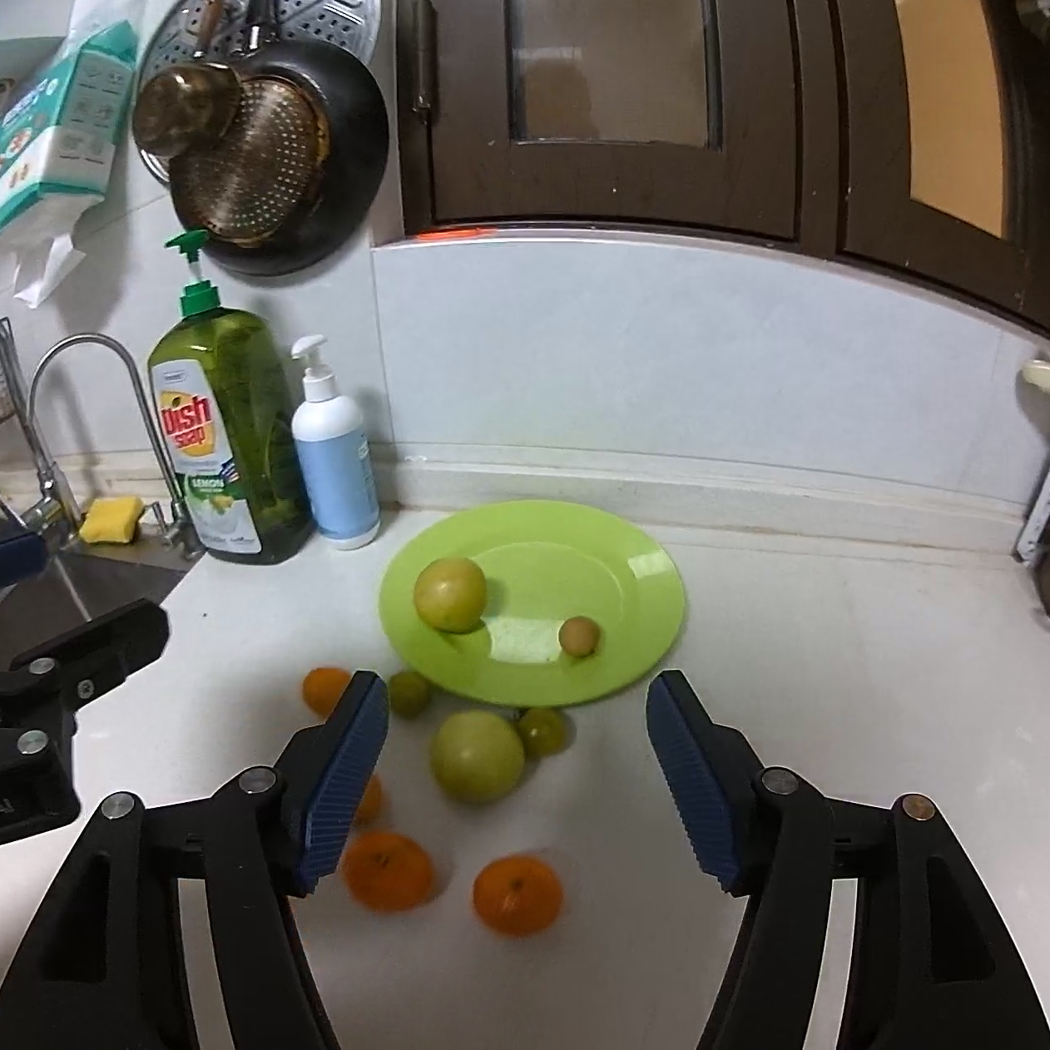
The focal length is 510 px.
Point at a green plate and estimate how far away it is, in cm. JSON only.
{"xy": [553, 563], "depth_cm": 41.0}
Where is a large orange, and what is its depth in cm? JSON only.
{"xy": [517, 893], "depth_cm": 17.9}
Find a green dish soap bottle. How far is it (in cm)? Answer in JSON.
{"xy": [216, 372], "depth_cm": 32.1}
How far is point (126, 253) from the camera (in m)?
0.373
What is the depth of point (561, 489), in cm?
45.9
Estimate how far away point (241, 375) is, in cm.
33.5
